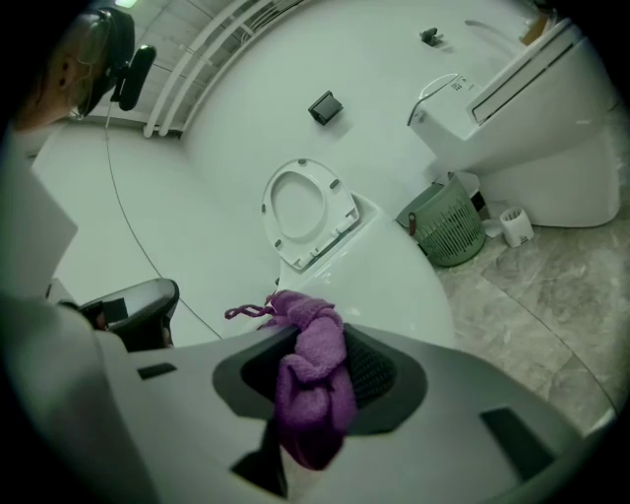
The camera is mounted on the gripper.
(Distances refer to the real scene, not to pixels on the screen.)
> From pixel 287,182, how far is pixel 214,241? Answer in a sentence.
The 3D distance between pixel 287,182 and pixel 214,241 comes to 0.725 metres.
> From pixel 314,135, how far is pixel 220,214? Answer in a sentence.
The 3D distance between pixel 314,135 and pixel 220,214 comes to 0.976 metres.
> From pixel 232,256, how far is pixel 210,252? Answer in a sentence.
The 3D distance between pixel 232,256 and pixel 210,252 comes to 0.161 metres.
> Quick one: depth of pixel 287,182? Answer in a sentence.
The estimated depth of pixel 287,182 from the camera is 0.599 metres.
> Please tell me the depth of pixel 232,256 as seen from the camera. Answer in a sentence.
The camera sees pixel 232,256 at a depth of 0.967 metres.
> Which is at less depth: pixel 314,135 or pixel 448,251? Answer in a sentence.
Between pixel 314,135 and pixel 448,251, the lens is nearest to pixel 448,251.
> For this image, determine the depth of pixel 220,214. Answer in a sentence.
From the viewpoint of this photo, pixel 220,214 is 1.111 metres away.
